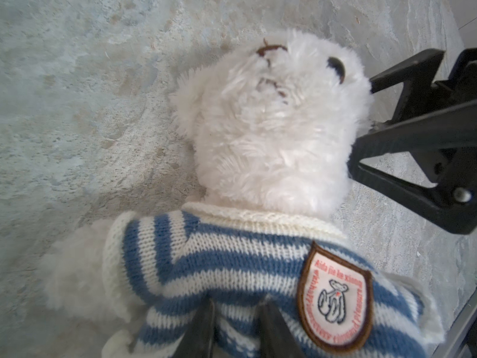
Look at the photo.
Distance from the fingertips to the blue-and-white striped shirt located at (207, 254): 0.026 m.
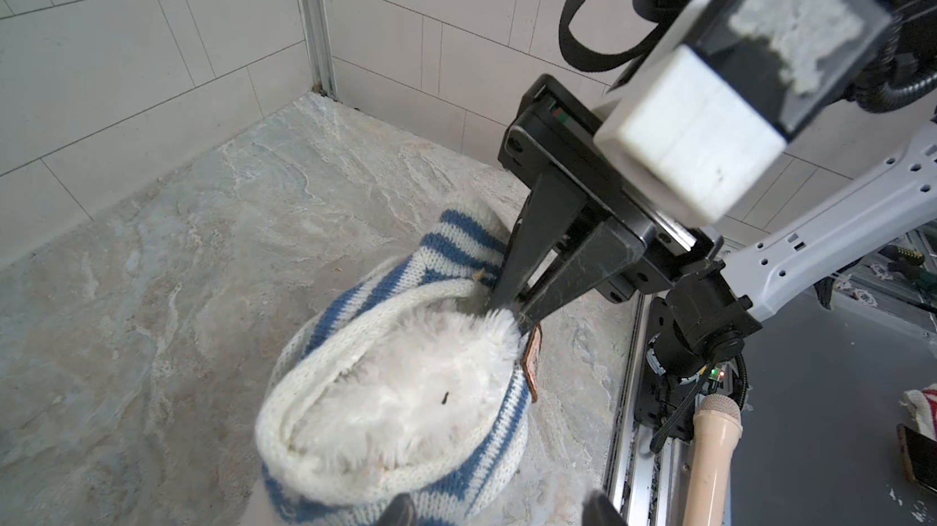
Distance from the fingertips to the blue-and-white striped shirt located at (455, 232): 0.114 m.
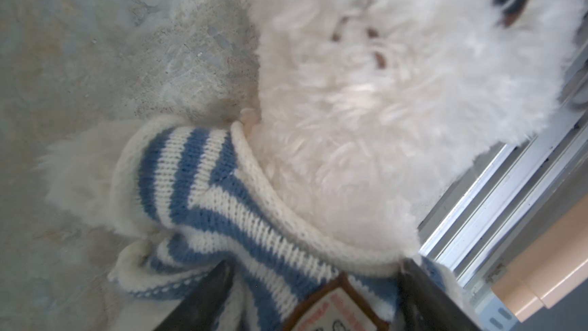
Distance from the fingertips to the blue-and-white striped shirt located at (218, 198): 0.047 m.
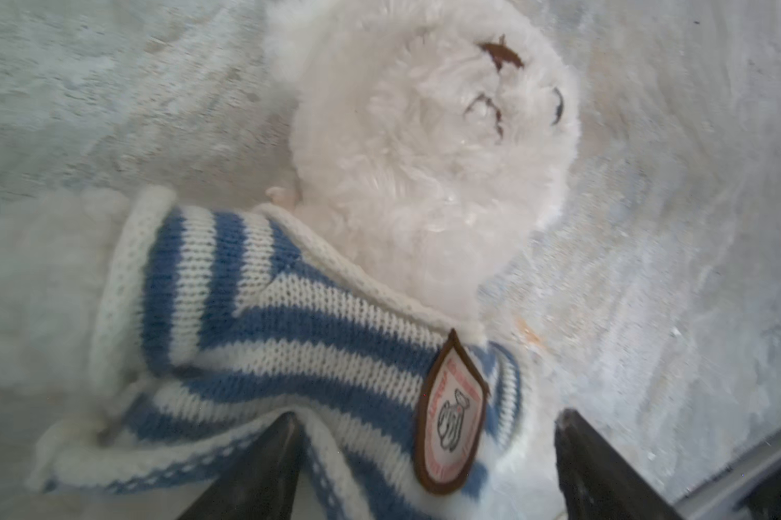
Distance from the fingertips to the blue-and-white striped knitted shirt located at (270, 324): 0.051 m.
